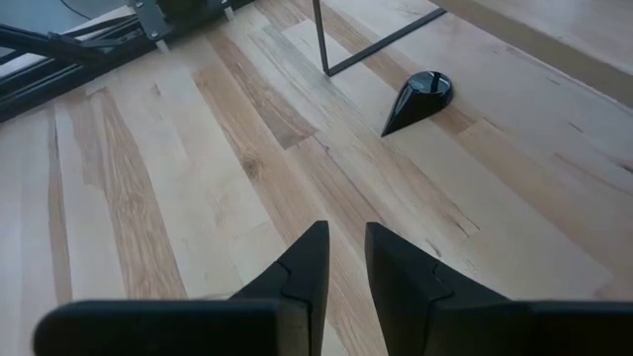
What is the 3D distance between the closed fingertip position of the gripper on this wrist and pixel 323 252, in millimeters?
29

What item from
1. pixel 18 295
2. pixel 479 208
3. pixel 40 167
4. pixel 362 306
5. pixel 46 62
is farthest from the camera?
pixel 46 62

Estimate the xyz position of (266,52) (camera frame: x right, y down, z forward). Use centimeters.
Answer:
(-6.5, -16.4, 41.3)

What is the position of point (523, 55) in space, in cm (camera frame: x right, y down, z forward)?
(21.8, -13.0, 33.4)

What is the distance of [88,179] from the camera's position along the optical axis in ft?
1.132

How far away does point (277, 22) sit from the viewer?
1.468ft

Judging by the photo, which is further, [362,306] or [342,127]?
[342,127]

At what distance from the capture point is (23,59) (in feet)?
1.553

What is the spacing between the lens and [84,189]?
0.338 metres

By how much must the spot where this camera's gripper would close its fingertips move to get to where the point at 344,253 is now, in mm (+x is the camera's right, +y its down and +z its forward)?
(12, 40, 143)

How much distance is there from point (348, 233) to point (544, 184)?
0.531 feet

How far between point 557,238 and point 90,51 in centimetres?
56.8

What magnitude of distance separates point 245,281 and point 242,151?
134 millimetres

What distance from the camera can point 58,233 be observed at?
0.311 meters

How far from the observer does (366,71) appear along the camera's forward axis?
362 mm

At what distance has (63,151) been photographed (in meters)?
0.377

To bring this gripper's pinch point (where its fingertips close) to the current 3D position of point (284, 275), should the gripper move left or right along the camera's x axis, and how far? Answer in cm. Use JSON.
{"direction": "left", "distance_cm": 1.7}

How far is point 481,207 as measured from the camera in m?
0.254

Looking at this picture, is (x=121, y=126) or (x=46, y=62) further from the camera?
(x=46, y=62)

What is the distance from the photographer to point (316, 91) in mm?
359

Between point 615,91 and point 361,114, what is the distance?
0.220 metres

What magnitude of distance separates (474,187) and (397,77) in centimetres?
15.1

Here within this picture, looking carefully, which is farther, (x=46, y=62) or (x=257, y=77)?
(x=46, y=62)

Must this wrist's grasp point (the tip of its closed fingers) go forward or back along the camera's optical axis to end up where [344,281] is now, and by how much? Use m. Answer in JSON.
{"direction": "forward", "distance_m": 0.131}

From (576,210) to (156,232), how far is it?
0.348 meters

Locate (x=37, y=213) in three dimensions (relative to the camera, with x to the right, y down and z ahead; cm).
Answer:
(-29.2, 3.5, 33.2)

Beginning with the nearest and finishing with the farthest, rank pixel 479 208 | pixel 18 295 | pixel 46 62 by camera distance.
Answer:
pixel 479 208, pixel 18 295, pixel 46 62
